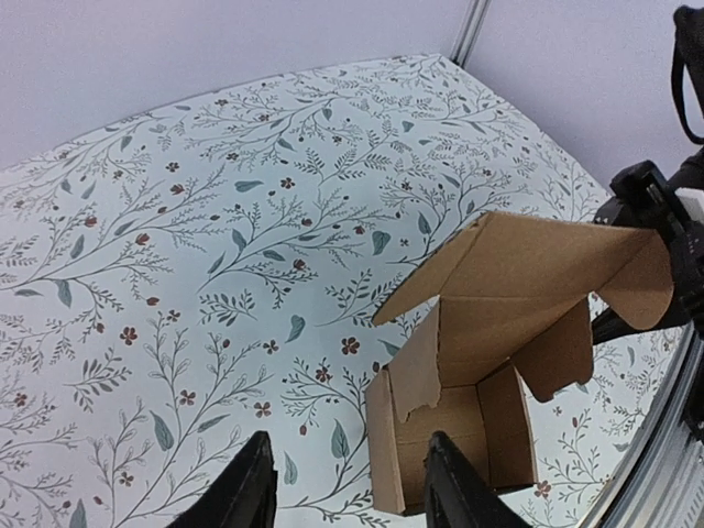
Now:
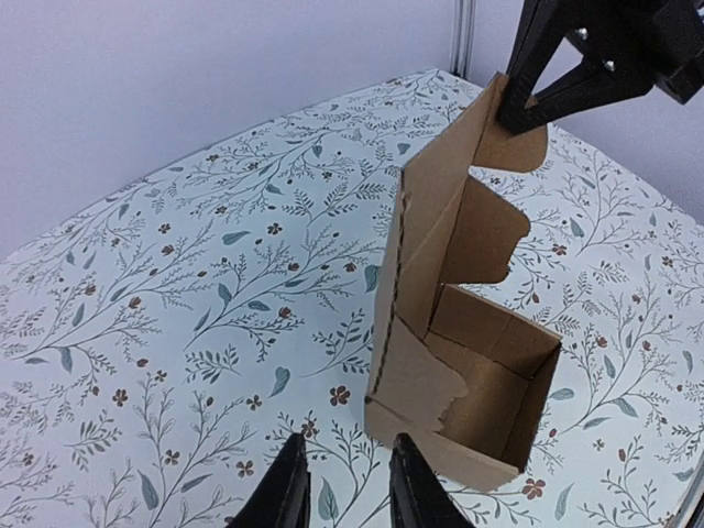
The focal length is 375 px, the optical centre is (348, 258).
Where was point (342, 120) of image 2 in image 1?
[350, 88]
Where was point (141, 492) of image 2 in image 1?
[154, 433]
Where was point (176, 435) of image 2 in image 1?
[191, 375]
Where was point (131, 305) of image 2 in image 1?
[138, 241]
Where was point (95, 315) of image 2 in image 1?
[97, 248]
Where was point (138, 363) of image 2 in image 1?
[147, 301]
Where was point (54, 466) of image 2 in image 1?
[52, 407]
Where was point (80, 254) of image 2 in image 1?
[78, 183]
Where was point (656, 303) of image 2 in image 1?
hidden
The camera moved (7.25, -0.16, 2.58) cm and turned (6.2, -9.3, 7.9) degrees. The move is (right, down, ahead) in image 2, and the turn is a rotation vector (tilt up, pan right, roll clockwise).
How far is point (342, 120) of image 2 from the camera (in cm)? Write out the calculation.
Match in image 1: (350, 88)
Lens distortion: too large to triangulate
Depth by eye: about 55.8 cm
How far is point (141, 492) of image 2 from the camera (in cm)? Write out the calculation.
Match in image 1: (154, 433)
Lens distortion: too large to triangulate
Depth by eye: about 22.4 cm
